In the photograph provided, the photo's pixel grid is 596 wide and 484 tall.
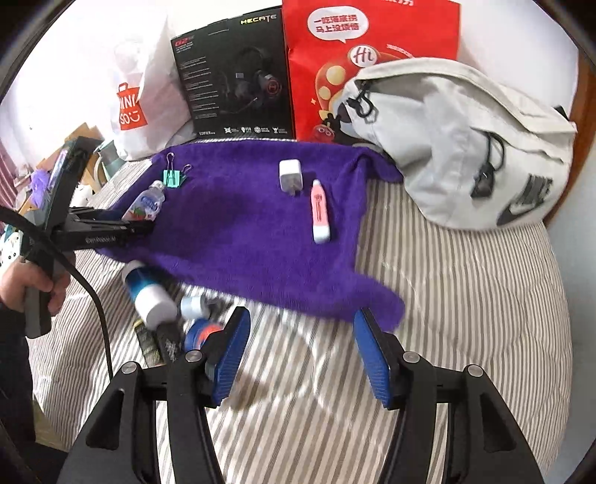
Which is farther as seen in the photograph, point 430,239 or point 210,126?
point 210,126

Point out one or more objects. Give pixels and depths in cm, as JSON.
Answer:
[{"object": "striped bedding", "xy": [465, 317], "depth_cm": 16.8}, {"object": "white charger", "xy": [290, 175], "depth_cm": 25.1}]

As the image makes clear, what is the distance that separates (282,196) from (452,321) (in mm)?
227

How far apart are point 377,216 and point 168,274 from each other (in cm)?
23.0

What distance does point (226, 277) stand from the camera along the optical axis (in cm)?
17.0

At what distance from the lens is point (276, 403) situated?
145mm

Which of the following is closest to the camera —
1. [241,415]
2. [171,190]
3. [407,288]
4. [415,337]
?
[241,415]

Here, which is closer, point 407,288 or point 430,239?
point 407,288

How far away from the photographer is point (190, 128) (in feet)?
1.24

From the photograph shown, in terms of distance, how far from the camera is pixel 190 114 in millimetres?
348

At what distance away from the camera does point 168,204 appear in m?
0.28

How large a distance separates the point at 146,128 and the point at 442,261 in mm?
519

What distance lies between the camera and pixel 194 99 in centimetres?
31.8

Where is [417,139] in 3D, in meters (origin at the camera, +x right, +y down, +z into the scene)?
(0.113, -0.112, 0.187)

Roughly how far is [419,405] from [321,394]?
4.60 inches

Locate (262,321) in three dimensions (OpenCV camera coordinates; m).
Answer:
(-0.034, 0.058, 0.186)

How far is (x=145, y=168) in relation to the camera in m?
0.37

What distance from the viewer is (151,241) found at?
9.53 inches
